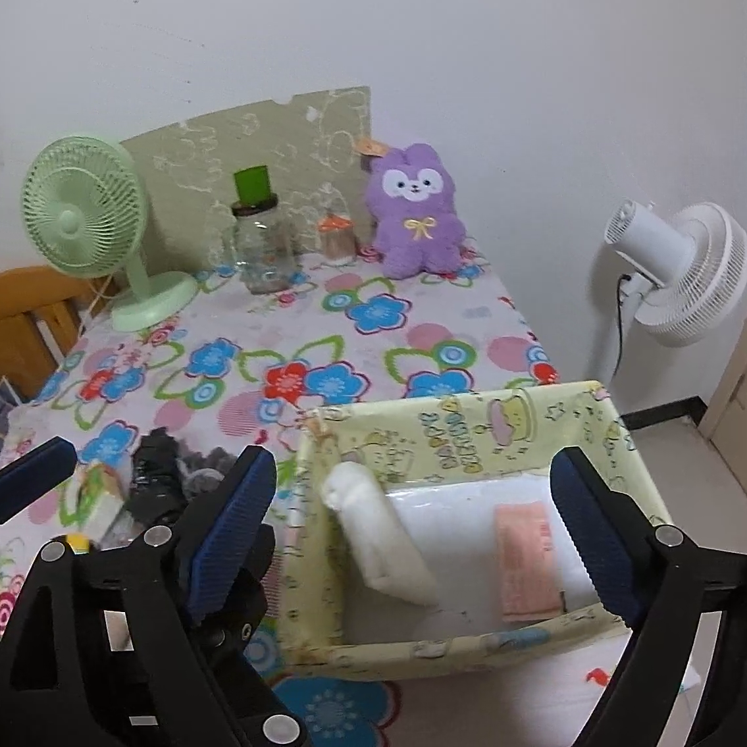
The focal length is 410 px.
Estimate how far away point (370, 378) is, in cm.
41.9
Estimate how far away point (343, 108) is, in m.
0.569
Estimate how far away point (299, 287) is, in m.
0.591
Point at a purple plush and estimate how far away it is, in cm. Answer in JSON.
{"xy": [409, 194], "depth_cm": 56.6}
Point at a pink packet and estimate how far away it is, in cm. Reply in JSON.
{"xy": [522, 541], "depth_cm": 24.3}
